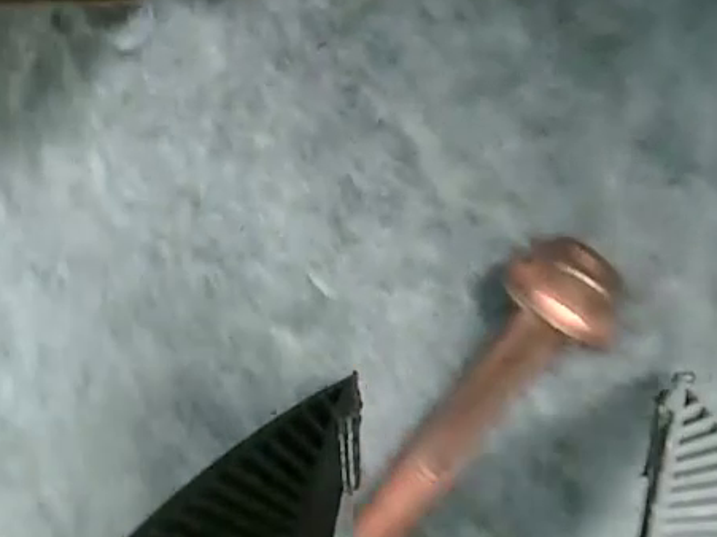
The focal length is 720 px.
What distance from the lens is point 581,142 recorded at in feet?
0.384

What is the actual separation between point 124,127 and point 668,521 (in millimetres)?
111

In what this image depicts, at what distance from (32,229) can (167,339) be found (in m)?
0.034

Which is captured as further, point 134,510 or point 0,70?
point 134,510

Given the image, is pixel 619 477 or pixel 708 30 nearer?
pixel 708 30

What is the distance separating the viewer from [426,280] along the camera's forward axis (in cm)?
13.0

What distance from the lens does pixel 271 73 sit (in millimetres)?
126

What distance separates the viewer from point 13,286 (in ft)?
0.499

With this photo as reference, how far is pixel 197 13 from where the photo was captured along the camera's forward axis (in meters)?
0.126

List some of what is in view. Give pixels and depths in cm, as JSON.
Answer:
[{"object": "carpet", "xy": [134, 226], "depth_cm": 14.1}, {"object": "bolt", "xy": [471, 412], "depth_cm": 13.3}]

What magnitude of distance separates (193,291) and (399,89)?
56mm

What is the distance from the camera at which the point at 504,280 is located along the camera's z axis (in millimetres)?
126

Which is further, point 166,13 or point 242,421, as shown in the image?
point 242,421

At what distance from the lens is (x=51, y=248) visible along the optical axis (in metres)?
0.147

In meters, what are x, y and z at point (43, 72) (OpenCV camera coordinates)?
(-0.057, -0.036, 0.136)

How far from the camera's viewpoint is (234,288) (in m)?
0.140

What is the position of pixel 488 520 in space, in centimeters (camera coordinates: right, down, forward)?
(2.6, 5.1, 14.3)

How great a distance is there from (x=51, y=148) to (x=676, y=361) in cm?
12.2
